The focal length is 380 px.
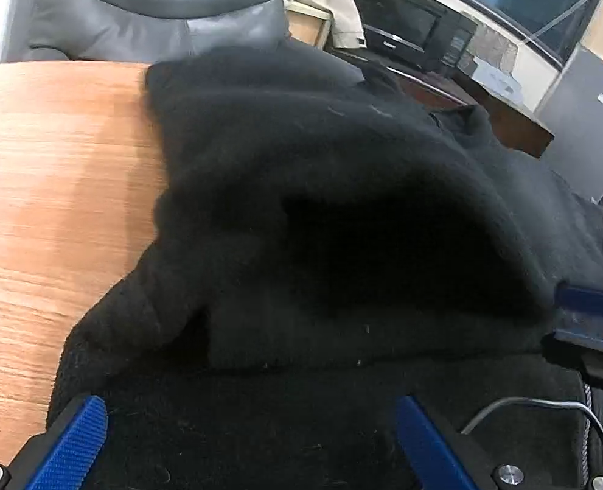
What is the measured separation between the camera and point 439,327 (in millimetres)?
174

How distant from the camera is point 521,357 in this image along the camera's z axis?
19.3cm

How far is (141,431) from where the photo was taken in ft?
0.39

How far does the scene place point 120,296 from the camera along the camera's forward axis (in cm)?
13.3

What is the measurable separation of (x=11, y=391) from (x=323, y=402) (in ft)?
0.45

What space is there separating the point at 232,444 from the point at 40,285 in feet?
0.41

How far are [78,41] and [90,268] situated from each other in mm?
656

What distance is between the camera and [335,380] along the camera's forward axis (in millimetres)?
156

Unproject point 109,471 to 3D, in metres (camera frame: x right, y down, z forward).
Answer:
(-0.068, 0.080, 0.103)

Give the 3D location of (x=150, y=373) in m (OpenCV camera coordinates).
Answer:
(-0.059, 0.050, 0.133)

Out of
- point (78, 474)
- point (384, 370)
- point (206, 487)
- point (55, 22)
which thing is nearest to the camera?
point (78, 474)

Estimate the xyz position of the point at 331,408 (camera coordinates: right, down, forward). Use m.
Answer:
(0.014, 0.068, 0.147)

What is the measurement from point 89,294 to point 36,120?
0.20 metres

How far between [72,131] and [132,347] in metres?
0.21

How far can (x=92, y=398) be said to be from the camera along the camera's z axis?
0.09m

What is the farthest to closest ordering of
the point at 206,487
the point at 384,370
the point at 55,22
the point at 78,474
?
the point at 55,22, the point at 384,370, the point at 206,487, the point at 78,474

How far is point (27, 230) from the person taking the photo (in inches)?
6.82

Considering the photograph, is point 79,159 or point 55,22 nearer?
point 79,159

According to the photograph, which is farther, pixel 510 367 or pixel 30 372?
pixel 510 367

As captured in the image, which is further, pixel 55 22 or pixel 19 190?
pixel 55 22

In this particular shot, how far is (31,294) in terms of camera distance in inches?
5.86

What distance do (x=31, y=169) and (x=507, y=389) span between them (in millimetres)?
332

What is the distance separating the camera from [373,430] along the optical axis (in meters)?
0.14
